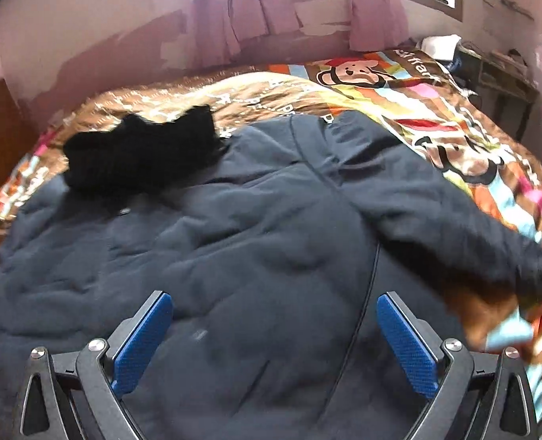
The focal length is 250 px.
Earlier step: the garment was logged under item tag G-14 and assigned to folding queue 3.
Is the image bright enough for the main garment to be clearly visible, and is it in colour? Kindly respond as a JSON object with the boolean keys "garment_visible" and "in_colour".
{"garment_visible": true, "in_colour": true}
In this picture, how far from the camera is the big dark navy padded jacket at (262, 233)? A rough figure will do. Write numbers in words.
Eight inches.
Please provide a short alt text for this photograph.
A dark jacket lies spread out in front of a two-fingered gripper with blue pads.
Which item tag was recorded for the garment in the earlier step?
The garment was recorded under item tag G-14.
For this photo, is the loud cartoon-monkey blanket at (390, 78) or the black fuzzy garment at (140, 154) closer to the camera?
The black fuzzy garment.
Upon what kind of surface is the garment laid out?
A colourful, cartoon-patterned blanket
